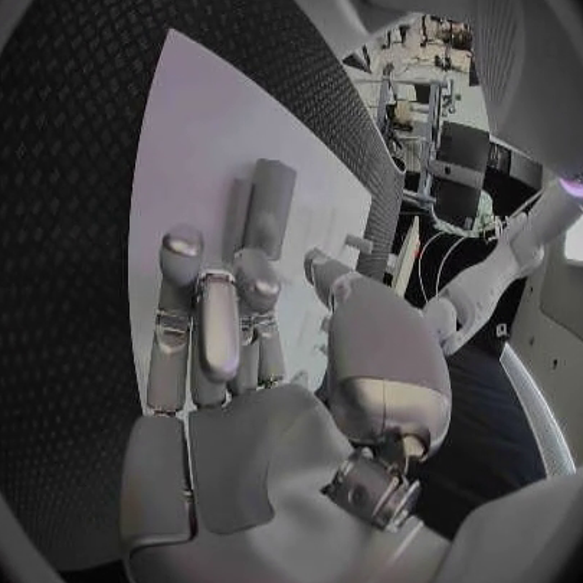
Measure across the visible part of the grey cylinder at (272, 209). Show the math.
Real size ≈ 2.9 cm
Opposite edges: (250, 205), (289, 213)
Apparent size = sqrt((289 - 250)^2 + (213 - 205)^2) = 40 px
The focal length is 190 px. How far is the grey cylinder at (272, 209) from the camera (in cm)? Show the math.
Distance from the camera = focal length * real size / apparent size = 190 * 2.9 / 40 = 13.8 cm
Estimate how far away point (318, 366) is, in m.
0.381
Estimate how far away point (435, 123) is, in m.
0.848
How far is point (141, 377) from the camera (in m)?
0.116
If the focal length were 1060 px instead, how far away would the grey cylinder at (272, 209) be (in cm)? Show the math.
Distance from the camera = focal length * real size / apparent size = 1060 * 2.9 / 40 = 76.8 cm
